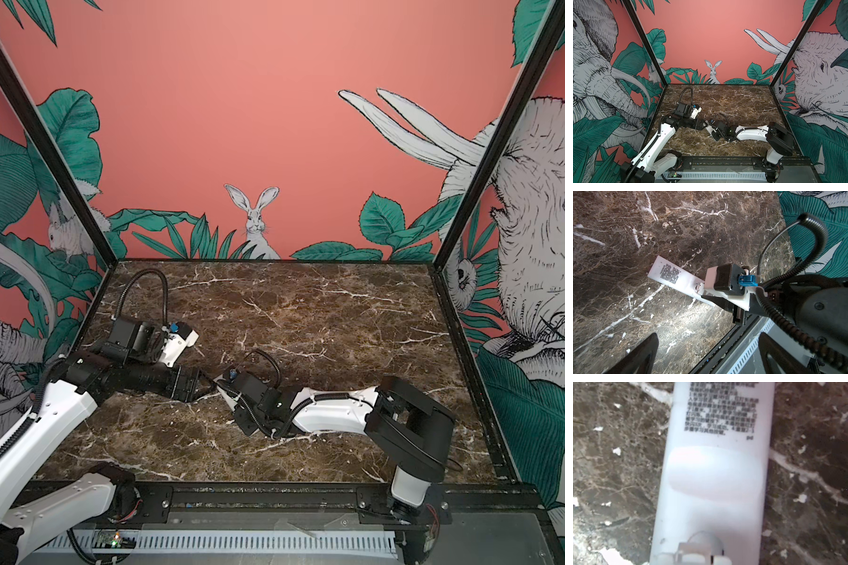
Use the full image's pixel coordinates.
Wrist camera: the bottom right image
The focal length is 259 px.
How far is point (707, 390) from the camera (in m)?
0.122
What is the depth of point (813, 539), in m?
0.127
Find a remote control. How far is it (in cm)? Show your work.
Position in the image: (722, 402)
Edge pixels: (658, 498), (763, 507)
Size in the image = sqrt((763 - 658)^2 + (507 - 498)^2) = 105 px
Physical size: about 4.6 cm
Distance = focal length * physical size / size in the image = 259 * 4.6 / 105 = 11.3 cm
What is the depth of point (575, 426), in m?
0.145
